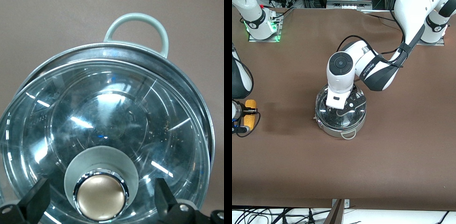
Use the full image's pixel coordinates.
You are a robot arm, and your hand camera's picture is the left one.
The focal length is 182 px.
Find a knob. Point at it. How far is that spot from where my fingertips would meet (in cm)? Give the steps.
Where the fingertips would meet: pixel (102, 182), depth ≈ 16.4 cm
Knob: pixel (100, 196), depth ≈ 13.6 cm
Ahead = object depth - fingertip depth = 13.6 - 16.4 = -2.8 cm
Right of the fingertips ≈ 0.1 cm
Down from the fingertips ≈ 0.0 cm
Straight-line distance = √(ahead² + right² + down²) = √((-2.8)² + 0.1² + 0.0²) = 2.8 cm
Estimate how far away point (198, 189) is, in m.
0.167
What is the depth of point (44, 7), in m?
0.298
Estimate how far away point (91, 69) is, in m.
0.154
